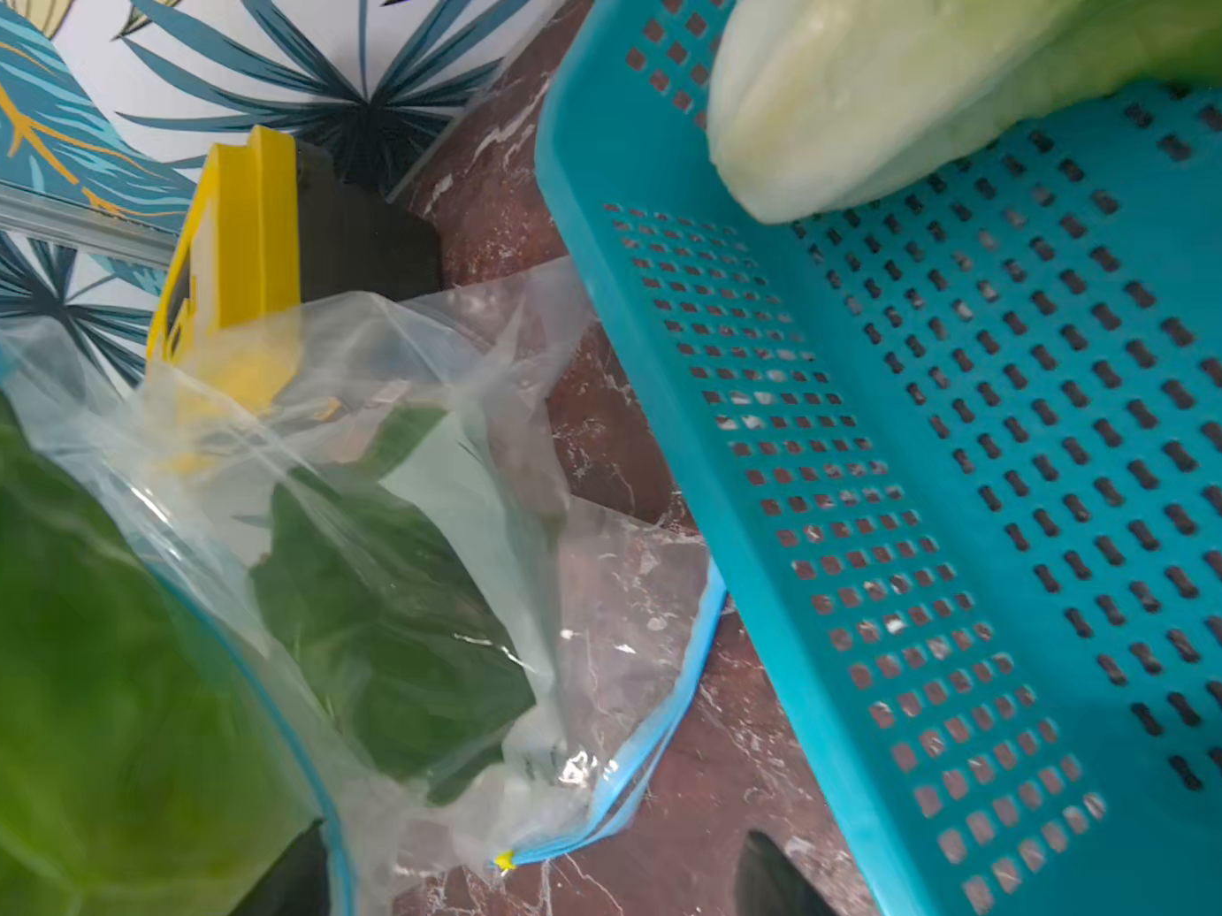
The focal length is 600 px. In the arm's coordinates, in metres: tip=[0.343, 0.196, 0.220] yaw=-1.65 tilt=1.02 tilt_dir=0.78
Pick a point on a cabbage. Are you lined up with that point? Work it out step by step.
Cabbage: at (855, 90)
Going straight down, the gripper lands at: (823, 761)
Error right in the picture ≈ 0.010 m
Error up in the picture ≈ 0.189 m
Picture right, in the arm's axes = (cos(yaw), sin(yaw)) = (cos(-1.65), sin(-1.65)) = (-0.079, -0.997)
Picture up, in the arm's axes = (-sin(yaw), cos(yaw)) = (0.997, -0.079)
Move = error right * picture right + error up * picture up = 0.010 * (-0.079, -0.997) + 0.189 * (0.997, -0.079) = (0.188, -0.025) m
Target = tip + move = (0.343, 0.196) + (0.188, -0.025) = (0.531, 0.171) m
Distance to move = sqrt(0.188^2 + (-0.025)^2) = 0.190 m
Lined up (within 0.02 m)? 0.190 >= 0.02, so no
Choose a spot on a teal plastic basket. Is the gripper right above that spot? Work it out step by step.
Teal plastic basket: at (1014, 400)
Going straight down, the gripper lands at: (823, 761)
Error right in the picture ≈ 0.028 m
Error up in the picture ≈ 0.107 m
Picture right, in the arm's axes = (cos(yaw), sin(yaw)) = (cos(-1.65), sin(-1.65)) = (-0.079, -0.997)
Picture up, in the arm's axes = (-sin(yaw), cos(yaw)) = (0.997, -0.079)
Move = error right * picture right + error up * picture up = 0.028 * (-0.079, -0.997) + 0.107 * (0.997, -0.079) = (0.104, -0.036) m
Target = tip + move = (0.343, 0.196) + (0.104, -0.036) = (0.447, 0.160) m
Distance to move = sqrt(0.104^2 + (-0.036)^2) = 0.110 m
Lined up (within 0.02 m)? 0.110 >= 0.02, so no
